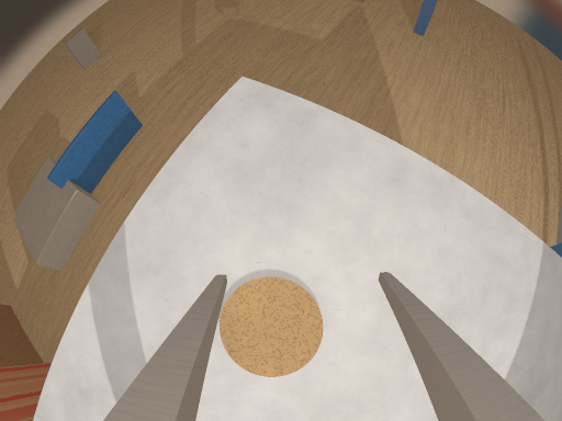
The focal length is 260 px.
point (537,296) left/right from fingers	Right 32 centimeters.
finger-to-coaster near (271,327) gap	15 centimeters.
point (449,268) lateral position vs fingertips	Right 17 centimeters.
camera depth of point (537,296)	21 centimeters.
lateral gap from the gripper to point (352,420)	Right 6 centimeters.
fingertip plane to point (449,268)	11 centimeters.
